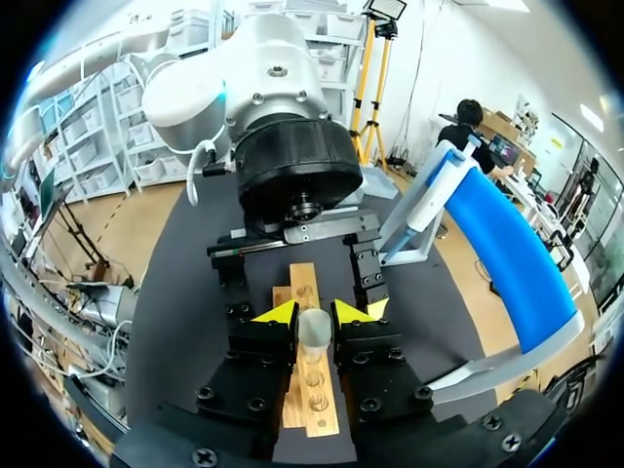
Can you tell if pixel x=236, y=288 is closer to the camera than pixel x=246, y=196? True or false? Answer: False
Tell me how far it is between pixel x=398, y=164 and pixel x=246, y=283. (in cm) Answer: 271.5 cm
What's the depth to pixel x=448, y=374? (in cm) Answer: 22.7 cm
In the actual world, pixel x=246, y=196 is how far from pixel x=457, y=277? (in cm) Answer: 170.7 cm
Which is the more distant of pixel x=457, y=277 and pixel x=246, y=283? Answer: Pixel x=457, y=277
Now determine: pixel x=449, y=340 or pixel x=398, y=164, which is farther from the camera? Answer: Pixel x=398, y=164
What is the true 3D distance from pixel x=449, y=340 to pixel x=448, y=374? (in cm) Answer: 7.3 cm
